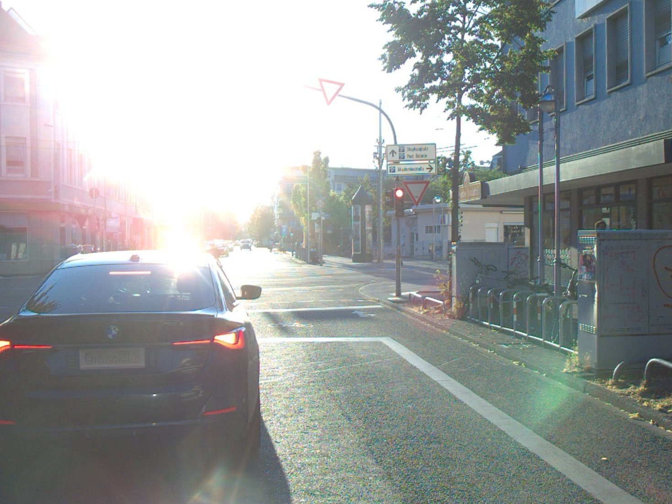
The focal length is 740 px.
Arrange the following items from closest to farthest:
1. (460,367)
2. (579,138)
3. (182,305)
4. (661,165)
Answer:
(182,305) → (460,367) → (661,165) → (579,138)

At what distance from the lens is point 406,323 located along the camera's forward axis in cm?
1503

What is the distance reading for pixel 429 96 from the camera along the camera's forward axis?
51.8 ft

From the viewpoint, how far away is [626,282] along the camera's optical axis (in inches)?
343

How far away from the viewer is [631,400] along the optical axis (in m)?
7.16

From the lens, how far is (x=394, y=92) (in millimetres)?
16212

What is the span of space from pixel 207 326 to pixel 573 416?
383 cm

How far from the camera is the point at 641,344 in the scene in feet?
28.7

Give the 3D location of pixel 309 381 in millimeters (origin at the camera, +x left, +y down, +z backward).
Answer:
(301, 1403, -8474)

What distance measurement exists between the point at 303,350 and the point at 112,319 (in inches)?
259

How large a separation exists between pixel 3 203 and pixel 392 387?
3699 centimetres

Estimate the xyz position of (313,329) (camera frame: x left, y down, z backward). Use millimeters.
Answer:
(411, 1360, -13751)

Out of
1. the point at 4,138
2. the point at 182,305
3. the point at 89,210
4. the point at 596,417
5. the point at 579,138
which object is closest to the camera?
the point at 182,305

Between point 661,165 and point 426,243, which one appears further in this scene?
point 426,243

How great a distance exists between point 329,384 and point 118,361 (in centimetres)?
407

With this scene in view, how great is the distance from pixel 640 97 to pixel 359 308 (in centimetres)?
814

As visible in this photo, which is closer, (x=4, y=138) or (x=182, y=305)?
(x=182, y=305)

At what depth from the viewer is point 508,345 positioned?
36.1 feet

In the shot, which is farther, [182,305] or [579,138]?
[579,138]

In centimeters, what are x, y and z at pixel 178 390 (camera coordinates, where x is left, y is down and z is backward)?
(96, 81, -459)

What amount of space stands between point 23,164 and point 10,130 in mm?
7332

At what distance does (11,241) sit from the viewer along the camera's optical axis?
4045 cm

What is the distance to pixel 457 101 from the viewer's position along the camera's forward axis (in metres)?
16.0
